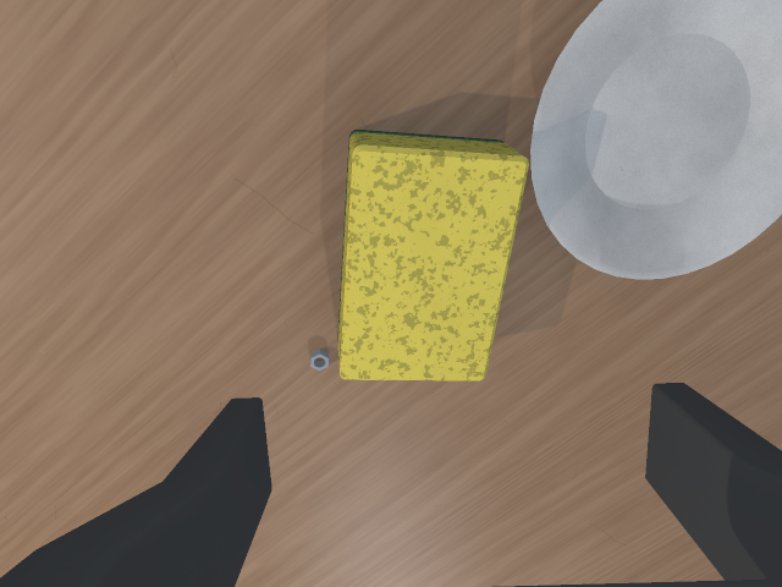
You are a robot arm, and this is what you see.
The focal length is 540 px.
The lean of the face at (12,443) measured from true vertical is 90°.
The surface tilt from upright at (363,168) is 88°.
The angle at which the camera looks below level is 62°.
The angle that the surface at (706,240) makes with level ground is 29°.
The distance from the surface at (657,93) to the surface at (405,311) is 15 centimetres.
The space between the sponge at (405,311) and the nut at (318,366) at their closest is 1 centimetre.
